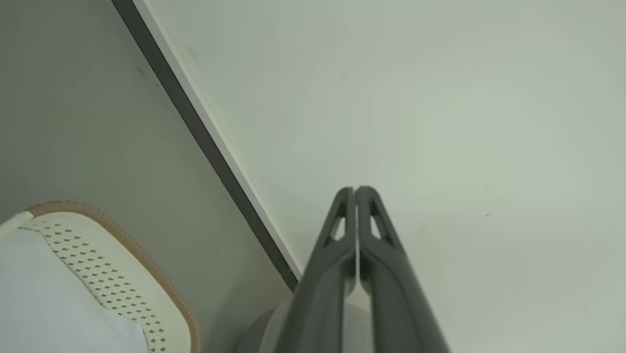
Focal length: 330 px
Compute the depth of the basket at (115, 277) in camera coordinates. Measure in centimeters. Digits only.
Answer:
44.9
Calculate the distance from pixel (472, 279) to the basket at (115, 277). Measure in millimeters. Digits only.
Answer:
820
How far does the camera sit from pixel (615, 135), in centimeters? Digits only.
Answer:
56.3
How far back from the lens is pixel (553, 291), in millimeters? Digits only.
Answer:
820
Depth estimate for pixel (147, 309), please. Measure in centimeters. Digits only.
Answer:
47.7
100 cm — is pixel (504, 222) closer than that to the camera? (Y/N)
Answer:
Y
